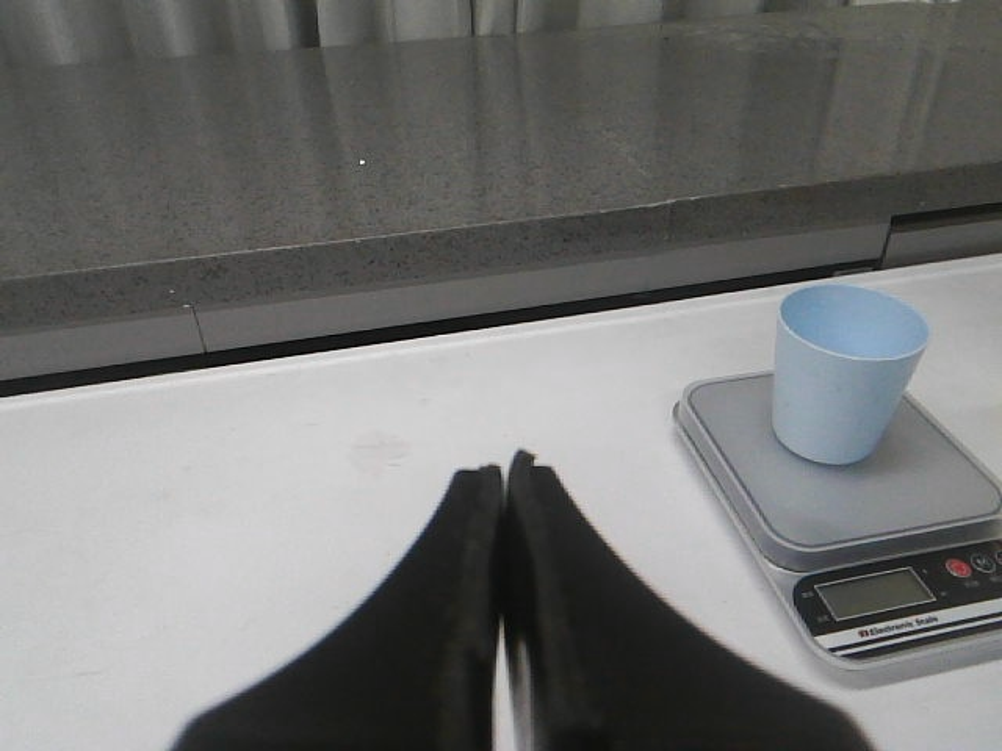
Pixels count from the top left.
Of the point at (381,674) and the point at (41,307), the point at (41,307) is lower.
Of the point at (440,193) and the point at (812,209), the point at (812,209) is lower.
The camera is 0.34 m above the tabletop.
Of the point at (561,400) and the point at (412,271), the point at (412,271) is higher.
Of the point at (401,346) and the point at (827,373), the point at (827,373) is higher.
